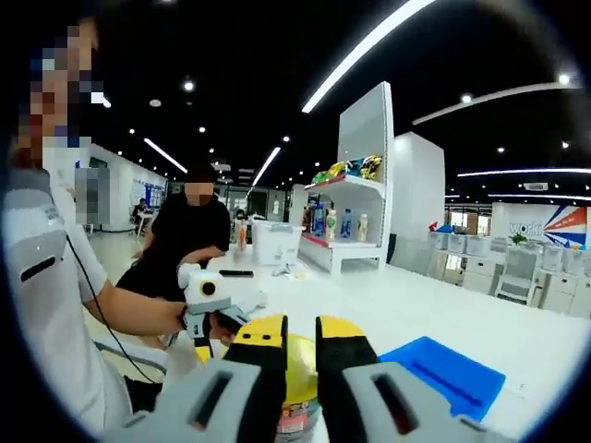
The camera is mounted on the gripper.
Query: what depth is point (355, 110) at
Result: 1445 mm
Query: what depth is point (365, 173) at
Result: 1125 mm
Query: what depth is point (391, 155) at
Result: 1111 mm
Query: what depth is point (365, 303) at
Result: 652 mm
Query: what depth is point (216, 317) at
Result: 278 mm
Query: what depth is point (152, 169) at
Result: 5016 mm
